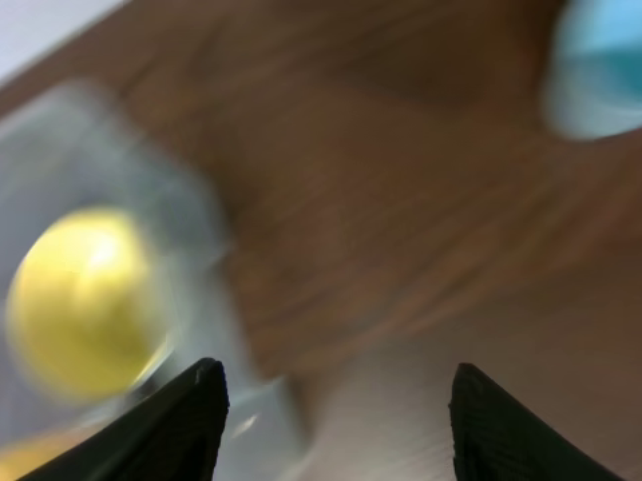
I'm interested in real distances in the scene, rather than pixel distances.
- line length point <419, 422> to point <51, 201>: 352 millimetres
- point <538, 139> depth (from camera): 288 millimetres
- distance point <538, 139> to point <494, 311>: 121 millimetres
- depth reading for point <494, 311>: 289 millimetres
- far object point <555, 373> vs point <110, 199>: Point <110, 199>
- further back: point <435, 99> or point <51, 201>: Point <51, 201>
- sensor-to-point <419, 422> distance: 297 millimetres
- direct distance point <435, 99>–point <110, 199>: 273 millimetres
